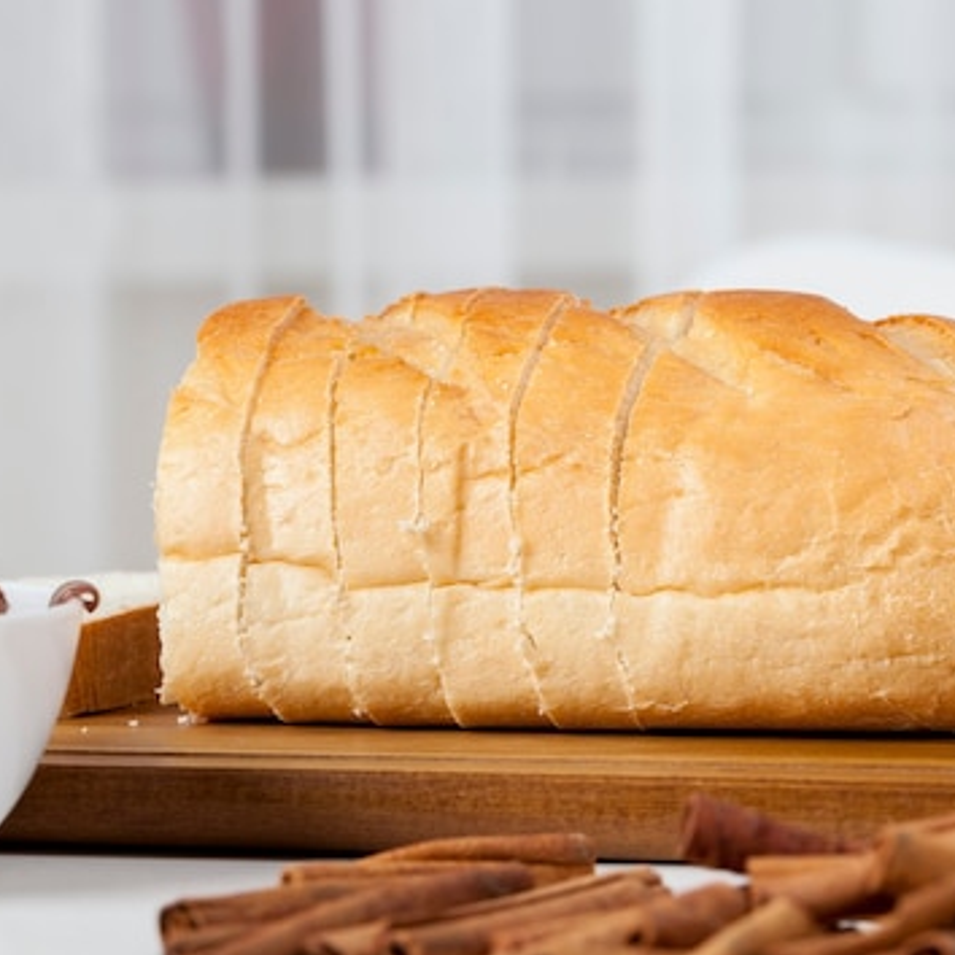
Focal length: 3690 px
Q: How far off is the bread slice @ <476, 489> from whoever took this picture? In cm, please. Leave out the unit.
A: 82.0
